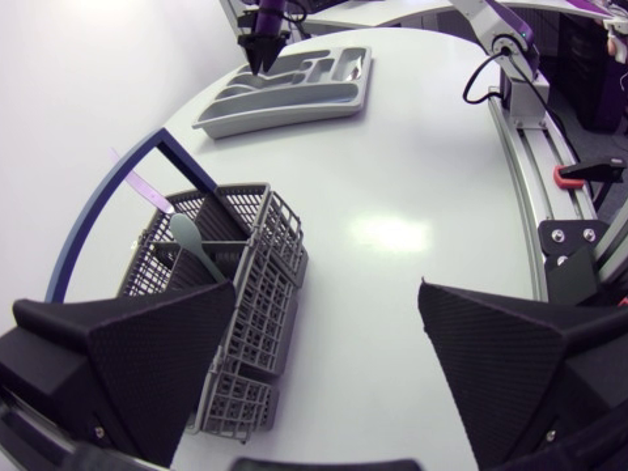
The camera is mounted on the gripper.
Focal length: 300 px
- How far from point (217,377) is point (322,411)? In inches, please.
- It comes to 4.8 inches.
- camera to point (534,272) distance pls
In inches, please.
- Its depth is about 9.2 inches.
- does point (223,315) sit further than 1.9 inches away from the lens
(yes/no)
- Yes
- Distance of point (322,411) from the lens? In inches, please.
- Close to 9.7 inches.
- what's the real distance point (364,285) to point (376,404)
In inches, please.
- I get 4.9 inches.
